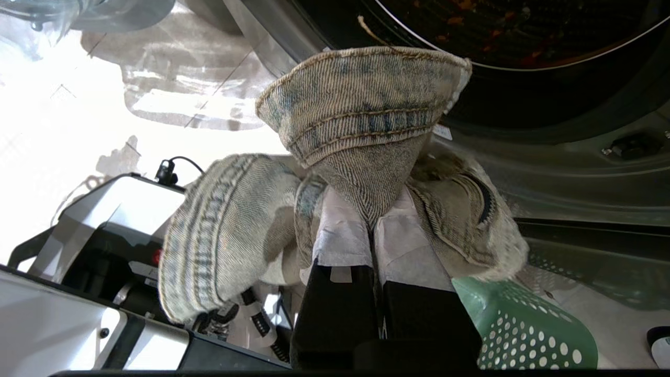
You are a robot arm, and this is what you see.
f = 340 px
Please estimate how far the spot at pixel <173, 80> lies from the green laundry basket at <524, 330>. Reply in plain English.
It comes to 985 mm.
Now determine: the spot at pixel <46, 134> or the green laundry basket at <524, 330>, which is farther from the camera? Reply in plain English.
The more distant is the spot at pixel <46, 134>.
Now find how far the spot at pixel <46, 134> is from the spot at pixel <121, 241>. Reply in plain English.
Around 527 mm, point to point.
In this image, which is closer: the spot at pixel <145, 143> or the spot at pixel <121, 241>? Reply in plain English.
I'd say the spot at pixel <121, 241>.
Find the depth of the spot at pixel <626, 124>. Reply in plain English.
Approximately 262 mm.
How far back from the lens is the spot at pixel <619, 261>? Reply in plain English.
The camera is 385 mm from the spot at pixel <619, 261>.
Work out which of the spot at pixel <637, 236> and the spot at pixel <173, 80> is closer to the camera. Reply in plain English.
The spot at pixel <637, 236> is closer.
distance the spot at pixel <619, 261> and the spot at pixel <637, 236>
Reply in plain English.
approx 40 mm
